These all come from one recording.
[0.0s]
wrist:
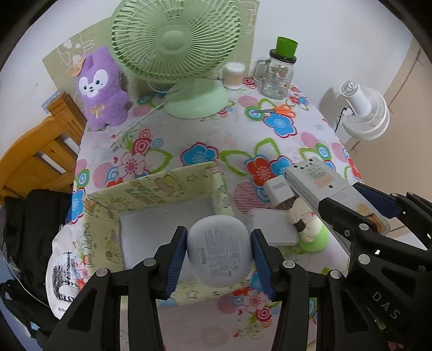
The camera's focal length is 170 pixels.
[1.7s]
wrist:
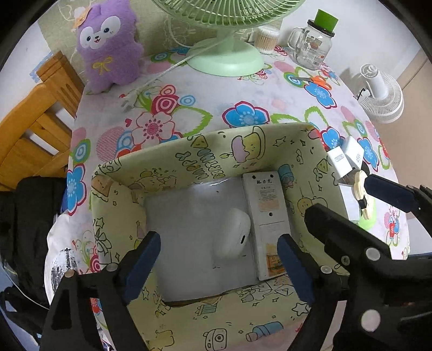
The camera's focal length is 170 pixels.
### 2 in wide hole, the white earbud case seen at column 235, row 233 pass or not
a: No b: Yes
b: Yes

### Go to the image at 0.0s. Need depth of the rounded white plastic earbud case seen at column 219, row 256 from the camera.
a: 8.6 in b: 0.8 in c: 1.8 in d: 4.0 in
d: 4.0 in

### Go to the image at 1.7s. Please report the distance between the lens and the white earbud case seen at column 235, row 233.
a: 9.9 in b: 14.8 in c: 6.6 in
c: 6.6 in

